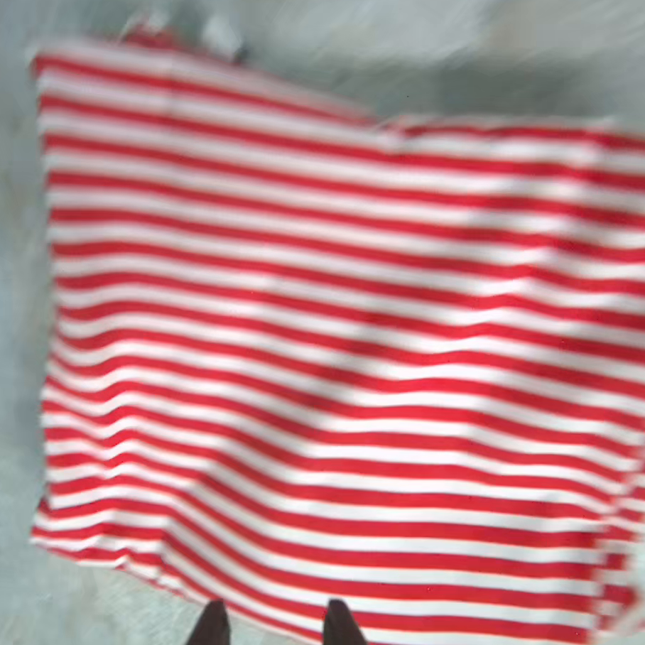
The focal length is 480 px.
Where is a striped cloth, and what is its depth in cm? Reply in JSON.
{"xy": [382, 323], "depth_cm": 16.8}
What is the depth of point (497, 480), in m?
0.179
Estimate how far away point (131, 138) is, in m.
0.167
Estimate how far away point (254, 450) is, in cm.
18.6
